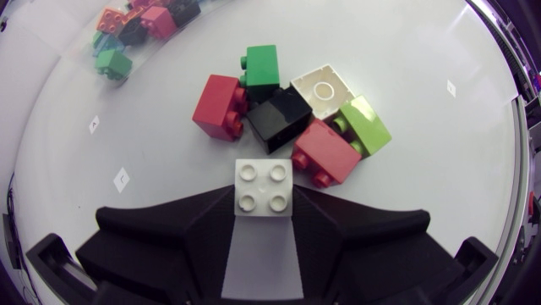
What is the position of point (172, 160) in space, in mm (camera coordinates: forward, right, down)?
(130, -66, 16)

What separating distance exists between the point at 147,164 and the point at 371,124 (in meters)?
0.158

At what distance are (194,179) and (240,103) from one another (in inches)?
2.36

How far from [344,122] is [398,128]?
66 millimetres

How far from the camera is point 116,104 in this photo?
6.02 inches

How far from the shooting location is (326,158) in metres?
0.090

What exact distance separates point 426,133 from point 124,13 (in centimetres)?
27.6

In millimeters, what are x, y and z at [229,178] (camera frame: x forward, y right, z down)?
(123, -22, 26)

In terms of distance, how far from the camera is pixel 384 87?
0.438 feet

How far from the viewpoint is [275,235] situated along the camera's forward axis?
0.360ft

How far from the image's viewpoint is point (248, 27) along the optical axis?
0.537 ft

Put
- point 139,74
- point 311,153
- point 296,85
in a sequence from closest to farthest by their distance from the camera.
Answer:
1. point 311,153
2. point 296,85
3. point 139,74

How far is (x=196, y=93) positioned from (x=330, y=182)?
119 mm

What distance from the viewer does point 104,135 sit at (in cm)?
14.4

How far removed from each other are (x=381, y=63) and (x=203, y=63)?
161mm

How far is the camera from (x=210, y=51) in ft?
0.519

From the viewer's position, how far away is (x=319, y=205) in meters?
0.065

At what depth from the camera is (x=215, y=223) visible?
6.7cm

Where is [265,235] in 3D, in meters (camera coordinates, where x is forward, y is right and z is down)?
(0.110, 0.002, 0.061)

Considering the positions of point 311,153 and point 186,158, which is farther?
point 186,158

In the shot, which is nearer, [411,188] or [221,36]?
[411,188]

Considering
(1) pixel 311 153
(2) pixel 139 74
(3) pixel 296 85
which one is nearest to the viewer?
(1) pixel 311 153
